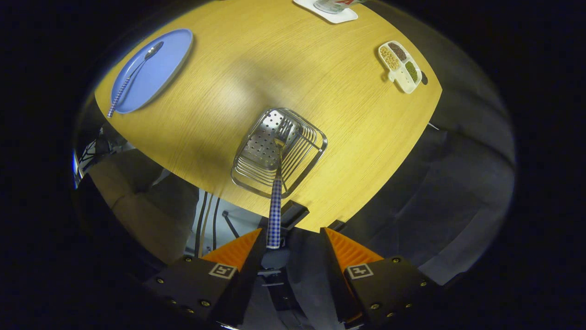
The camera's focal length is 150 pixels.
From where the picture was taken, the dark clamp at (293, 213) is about 32.3 centimeters away.
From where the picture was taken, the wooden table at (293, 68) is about 19.7 centimeters away.
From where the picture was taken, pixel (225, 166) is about 24.8 centimeters away.
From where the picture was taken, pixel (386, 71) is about 22.1 centimeters away.
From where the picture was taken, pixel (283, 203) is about 32.1 centimeters away.
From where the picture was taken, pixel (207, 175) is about 24.6 centimeters away.
